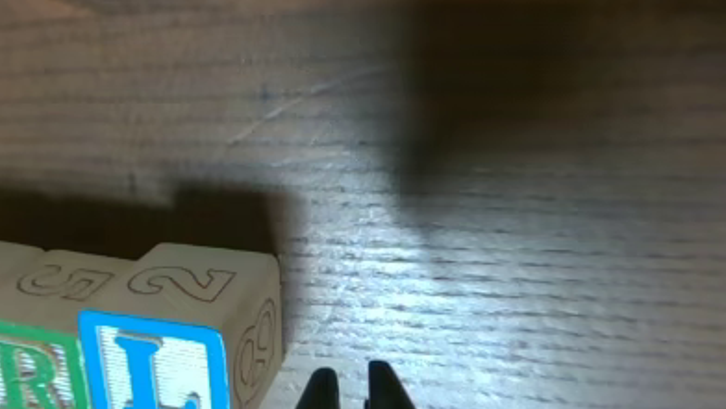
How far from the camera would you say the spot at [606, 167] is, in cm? 11.1 cm
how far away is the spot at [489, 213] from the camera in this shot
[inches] 4.7 in
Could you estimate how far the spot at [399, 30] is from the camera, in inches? 4.3 in
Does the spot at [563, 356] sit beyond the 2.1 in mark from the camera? yes
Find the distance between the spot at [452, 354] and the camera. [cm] 13.1 cm
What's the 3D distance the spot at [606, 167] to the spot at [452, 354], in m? 0.051 m
